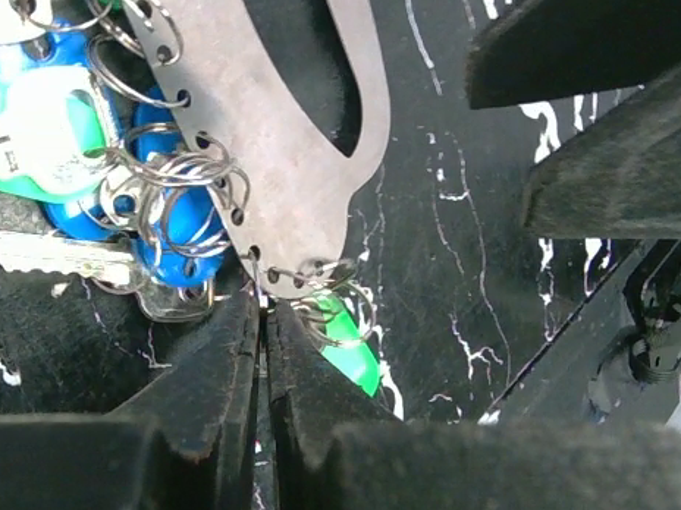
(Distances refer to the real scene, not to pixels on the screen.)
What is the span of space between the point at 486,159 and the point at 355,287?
8.0 cm

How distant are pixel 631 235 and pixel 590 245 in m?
0.223

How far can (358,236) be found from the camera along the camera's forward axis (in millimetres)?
199

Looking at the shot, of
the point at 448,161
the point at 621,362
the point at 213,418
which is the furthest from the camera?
the point at 621,362

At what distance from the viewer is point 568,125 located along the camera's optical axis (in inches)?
11.19

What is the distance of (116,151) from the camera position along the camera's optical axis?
13.1 cm

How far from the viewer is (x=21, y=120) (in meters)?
0.117

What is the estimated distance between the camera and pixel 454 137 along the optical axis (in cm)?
22.7

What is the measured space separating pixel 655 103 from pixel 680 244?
327 mm

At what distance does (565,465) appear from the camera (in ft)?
0.111

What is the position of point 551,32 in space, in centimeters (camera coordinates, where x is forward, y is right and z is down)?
(12.1, 3.9, -4.1)

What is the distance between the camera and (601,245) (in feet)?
1.054

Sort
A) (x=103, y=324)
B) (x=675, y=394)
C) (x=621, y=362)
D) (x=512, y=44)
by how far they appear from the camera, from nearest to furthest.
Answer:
(x=512, y=44)
(x=103, y=324)
(x=621, y=362)
(x=675, y=394)

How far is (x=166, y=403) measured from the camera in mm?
83

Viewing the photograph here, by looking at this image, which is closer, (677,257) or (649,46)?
(649,46)

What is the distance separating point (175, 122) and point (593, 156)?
8.5 centimetres

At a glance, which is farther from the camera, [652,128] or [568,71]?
[568,71]

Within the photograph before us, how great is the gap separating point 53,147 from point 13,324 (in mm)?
39

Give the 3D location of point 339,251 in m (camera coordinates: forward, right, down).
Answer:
(0.185, -0.001, -0.001)

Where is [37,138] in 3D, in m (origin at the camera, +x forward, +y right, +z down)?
(0.120, -0.060, -0.023)

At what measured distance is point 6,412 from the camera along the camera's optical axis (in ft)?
0.425

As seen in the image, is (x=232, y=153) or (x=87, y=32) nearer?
(x=87, y=32)

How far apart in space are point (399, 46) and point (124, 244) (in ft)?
0.365
